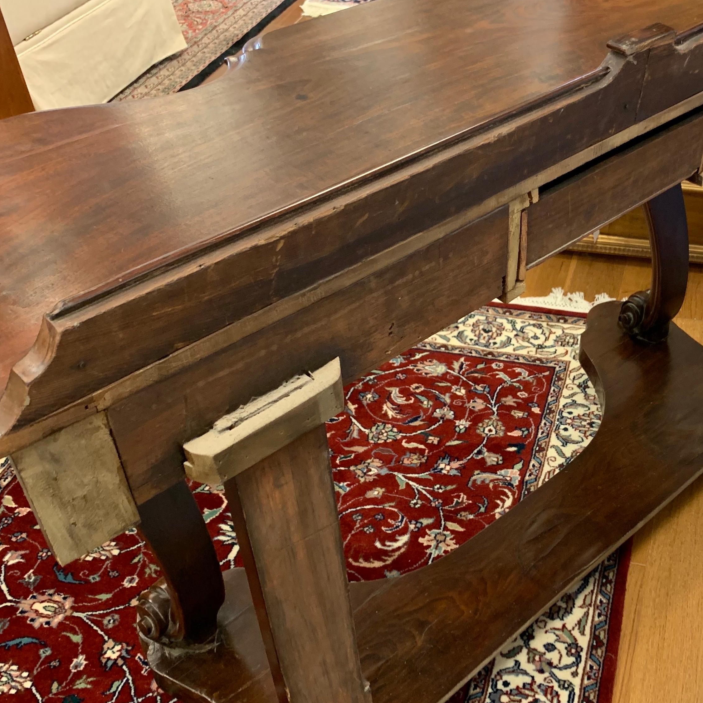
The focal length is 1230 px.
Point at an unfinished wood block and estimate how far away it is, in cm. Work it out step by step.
Location: (265, 425)
Endpoints: (187, 474), (341, 380)
Apparent span = √((341 - 187)² + (474 - 380)²) = 180 px
Physical span ≈ 21.3 cm
Distance from the camera = focal length × physical span / apparent span = 1230 × 21.3 / 180 = 145.6 cm
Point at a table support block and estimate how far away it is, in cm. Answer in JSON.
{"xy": [308, 616], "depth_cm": 166.6}
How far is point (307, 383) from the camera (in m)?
1.477
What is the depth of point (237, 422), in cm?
142.7
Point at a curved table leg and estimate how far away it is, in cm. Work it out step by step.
Location: (182, 568)
Endpoints: (172, 485), (190, 642)
Apparent span = √((190 - 172)² + (642 - 485)²) = 158 px
Physical span ≈ 25.3 cm
Distance from the camera = focal length × physical span / apparent span = 1230 × 25.3 / 158 = 197.0 cm
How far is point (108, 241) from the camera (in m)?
1.435
